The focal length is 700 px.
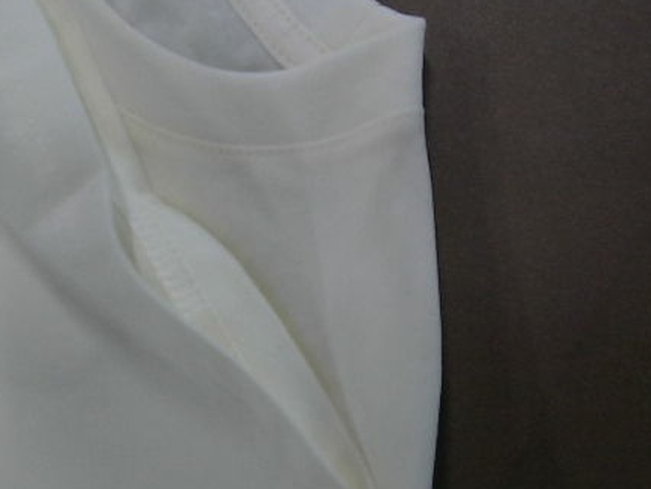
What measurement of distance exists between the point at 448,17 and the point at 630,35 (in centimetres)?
4.3

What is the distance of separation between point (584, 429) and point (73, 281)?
0.133m

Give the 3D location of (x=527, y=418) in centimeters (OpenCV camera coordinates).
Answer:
(4.6, 3.9, 15.7)

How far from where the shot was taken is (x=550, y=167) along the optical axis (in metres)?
0.163

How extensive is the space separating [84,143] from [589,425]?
0.476ft

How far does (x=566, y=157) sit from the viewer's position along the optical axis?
163mm

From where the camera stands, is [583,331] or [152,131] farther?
[152,131]

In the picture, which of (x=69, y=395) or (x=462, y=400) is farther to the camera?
(x=69, y=395)

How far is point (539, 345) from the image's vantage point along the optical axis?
0.159m

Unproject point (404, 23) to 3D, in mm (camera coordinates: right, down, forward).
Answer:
(20, -55, 176)

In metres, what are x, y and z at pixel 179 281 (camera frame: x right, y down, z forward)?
(-0.037, 0.010, 0.180)

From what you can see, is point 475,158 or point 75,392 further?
point 75,392

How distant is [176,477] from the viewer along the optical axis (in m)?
0.177

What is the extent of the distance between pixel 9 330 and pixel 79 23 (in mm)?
88

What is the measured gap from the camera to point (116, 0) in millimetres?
197

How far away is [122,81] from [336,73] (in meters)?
0.060

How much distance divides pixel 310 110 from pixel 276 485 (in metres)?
0.093

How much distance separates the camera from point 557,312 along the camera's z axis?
0.159m

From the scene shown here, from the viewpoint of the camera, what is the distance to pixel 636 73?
0.529 feet

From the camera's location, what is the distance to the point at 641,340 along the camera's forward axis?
15.3cm

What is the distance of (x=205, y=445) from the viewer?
0.177 meters
